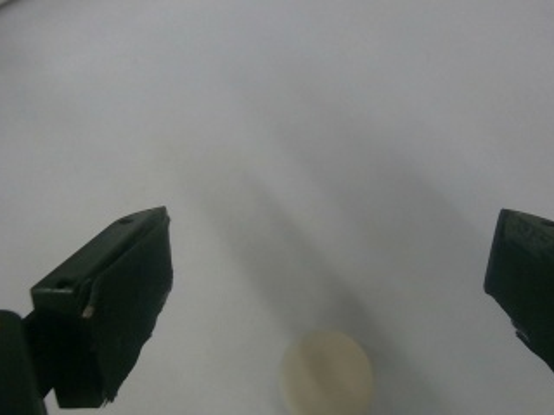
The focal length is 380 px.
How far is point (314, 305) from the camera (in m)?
0.190
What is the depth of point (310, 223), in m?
0.203
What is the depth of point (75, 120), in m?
0.227
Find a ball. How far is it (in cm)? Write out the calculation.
Position in the image: (326, 374)
Endpoints: (281, 371), (373, 371)
Span in the image = 373 − 281 = 92 px
Real span ≈ 3.7 cm
Distance = focal length × real span / span in the image = 380 × 3.7 / 92 = 15.3 cm
